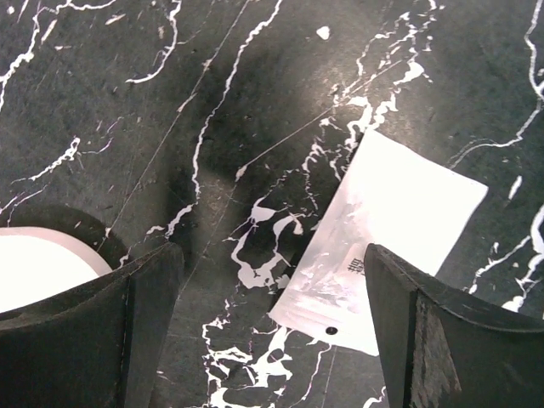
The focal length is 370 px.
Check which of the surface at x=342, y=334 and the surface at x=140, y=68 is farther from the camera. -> The surface at x=342, y=334.
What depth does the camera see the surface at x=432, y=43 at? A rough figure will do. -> 13 cm.
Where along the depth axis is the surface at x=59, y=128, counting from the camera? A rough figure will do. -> 15 cm.
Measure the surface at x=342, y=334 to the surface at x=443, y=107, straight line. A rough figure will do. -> 11 cm.
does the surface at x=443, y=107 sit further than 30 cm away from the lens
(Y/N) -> N.
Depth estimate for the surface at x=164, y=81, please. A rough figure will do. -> 14 cm.
